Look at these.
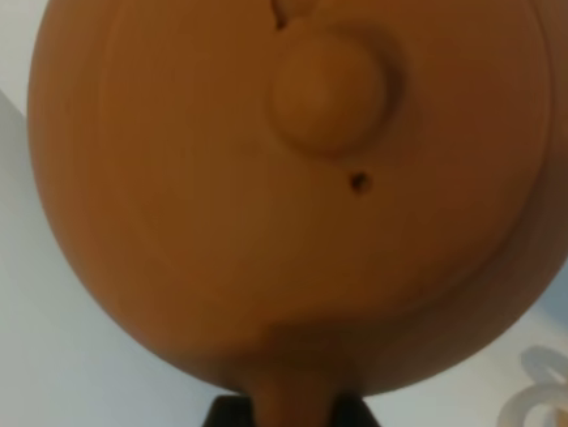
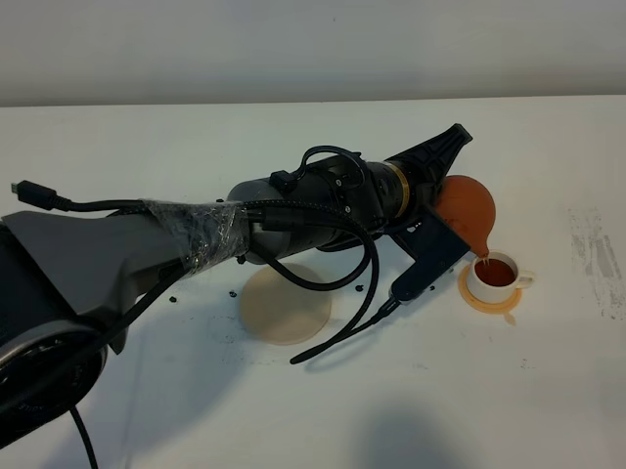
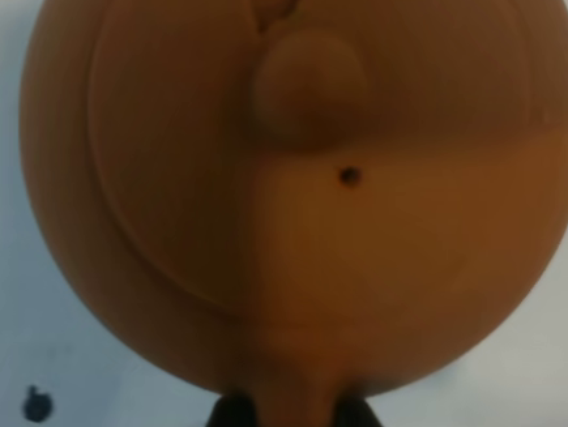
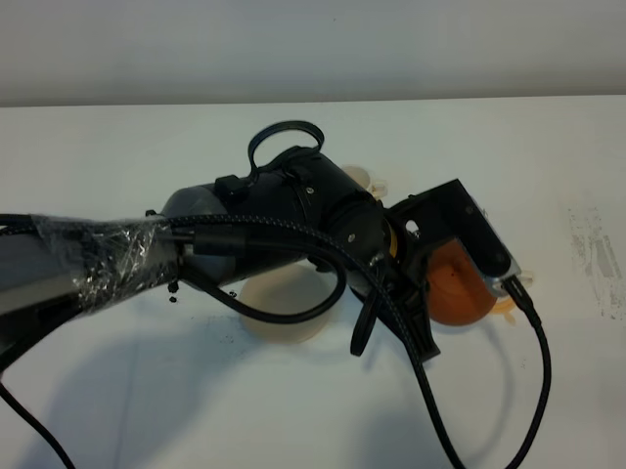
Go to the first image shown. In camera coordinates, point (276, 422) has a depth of 3.9 inches.
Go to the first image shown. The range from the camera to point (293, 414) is 3.9 inches.
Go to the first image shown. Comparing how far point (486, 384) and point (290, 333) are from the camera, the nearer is point (290, 333).
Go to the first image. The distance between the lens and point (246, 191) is 3.9 inches.
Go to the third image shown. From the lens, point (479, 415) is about 9.0 inches away.
